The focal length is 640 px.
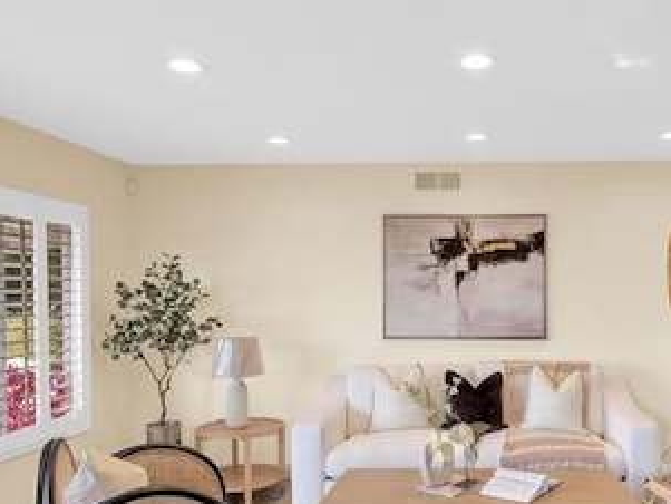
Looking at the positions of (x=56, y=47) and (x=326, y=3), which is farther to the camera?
(x=56, y=47)

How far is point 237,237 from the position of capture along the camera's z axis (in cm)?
514

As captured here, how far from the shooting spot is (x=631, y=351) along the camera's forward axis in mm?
4409

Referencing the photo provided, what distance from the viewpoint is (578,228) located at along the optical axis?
457 centimetres

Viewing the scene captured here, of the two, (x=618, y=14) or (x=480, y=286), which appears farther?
(x=480, y=286)

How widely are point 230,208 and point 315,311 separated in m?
1.01

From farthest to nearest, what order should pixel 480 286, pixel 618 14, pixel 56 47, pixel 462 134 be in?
1. pixel 480 286
2. pixel 462 134
3. pixel 56 47
4. pixel 618 14

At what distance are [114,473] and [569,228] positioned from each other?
3431 millimetres

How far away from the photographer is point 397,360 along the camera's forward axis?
481cm

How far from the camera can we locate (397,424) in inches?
164

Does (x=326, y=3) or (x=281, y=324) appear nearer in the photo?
(x=326, y=3)

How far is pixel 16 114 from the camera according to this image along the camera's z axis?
13.1 ft

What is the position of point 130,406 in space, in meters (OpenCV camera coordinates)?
(-1.49, 1.19, 5.17)

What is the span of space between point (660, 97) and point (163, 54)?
7.53 feet

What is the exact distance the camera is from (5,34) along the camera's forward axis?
279 centimetres

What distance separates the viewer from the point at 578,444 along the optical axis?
11.7 feet

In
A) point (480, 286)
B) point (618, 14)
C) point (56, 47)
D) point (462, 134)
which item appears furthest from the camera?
point (480, 286)

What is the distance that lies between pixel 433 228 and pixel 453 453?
2.13 meters

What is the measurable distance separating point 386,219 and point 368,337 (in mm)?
901

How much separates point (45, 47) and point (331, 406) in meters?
2.52

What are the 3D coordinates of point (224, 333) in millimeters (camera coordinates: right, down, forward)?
(-802, 637, 5141)

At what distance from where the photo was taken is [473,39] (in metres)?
2.48

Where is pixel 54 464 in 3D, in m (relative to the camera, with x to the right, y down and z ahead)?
(-0.98, 0.78, 2.51)
